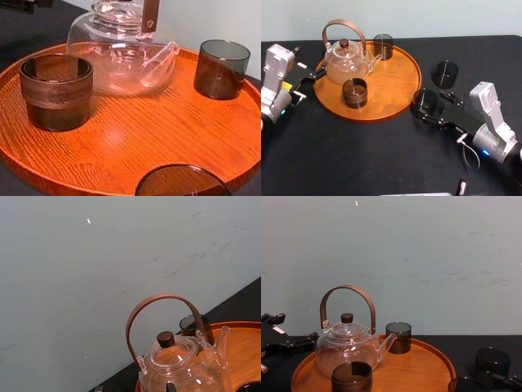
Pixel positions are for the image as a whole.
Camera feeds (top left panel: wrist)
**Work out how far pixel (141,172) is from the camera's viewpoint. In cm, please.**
29.3 cm

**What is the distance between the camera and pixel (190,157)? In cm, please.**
31.3 cm

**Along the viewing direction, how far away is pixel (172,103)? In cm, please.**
40.0 cm

